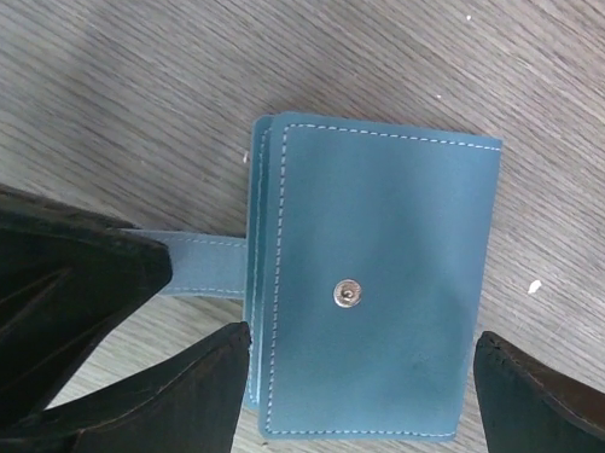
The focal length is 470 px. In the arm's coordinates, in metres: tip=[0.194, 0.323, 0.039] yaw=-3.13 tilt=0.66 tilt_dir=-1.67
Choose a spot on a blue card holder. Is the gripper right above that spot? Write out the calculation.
Blue card holder: at (356, 272)
Spot straight below the gripper: (358, 338)
Gap right in the image ≈ -0.001 m
Gap up in the image ≈ 0.021 m
Image right, in the arm's axes = (cos(yaw), sin(yaw)) = (cos(-3.13), sin(-3.13)) = (-1.000, -0.012)
Image up, in the arm's axes = (-sin(yaw), cos(yaw)) = (0.012, -1.000)
Move = gap right × image right + gap up × image up = -0.001 × (-1.000, -0.012) + 0.021 × (0.012, -1.000) = (0.001, -0.021) m
New position = tip + move = (0.194, 0.323) + (0.001, -0.021) = (0.195, 0.302) m
Distance to move = √(0.001² + (-0.021)²) = 0.021 m
Lined up (within 0.02 m)? 0.021 ≥ 0.02, so no
